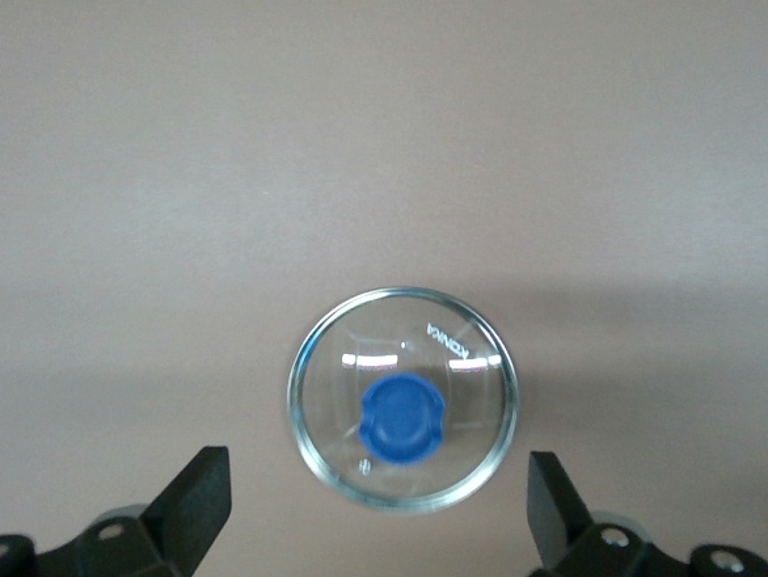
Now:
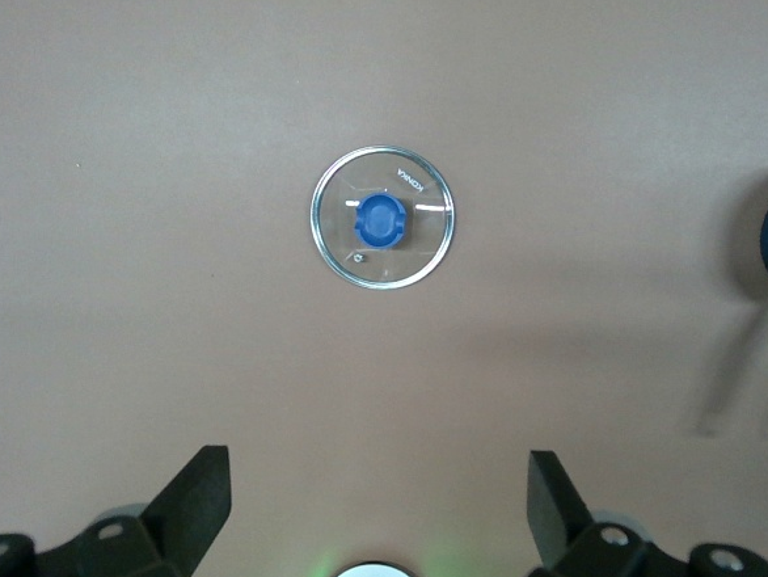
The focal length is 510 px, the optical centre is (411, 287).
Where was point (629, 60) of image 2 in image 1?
out of view
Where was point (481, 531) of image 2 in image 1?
out of view
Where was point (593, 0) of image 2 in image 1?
[716, 53]
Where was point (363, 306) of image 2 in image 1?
[378, 538]
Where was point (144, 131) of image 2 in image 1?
[26, 278]
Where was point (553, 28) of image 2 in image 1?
[659, 96]
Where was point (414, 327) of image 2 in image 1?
[463, 569]
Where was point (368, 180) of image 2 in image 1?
[380, 338]
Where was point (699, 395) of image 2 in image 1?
out of view
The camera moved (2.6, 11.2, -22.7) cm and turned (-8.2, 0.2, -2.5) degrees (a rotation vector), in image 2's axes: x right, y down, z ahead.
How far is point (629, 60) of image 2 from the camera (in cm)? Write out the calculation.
In image 1: out of view, so can't triangulate
Depth: about 58.0 cm
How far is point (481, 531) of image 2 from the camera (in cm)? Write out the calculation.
In image 1: out of view, so can't triangulate
Depth: about 70.2 cm
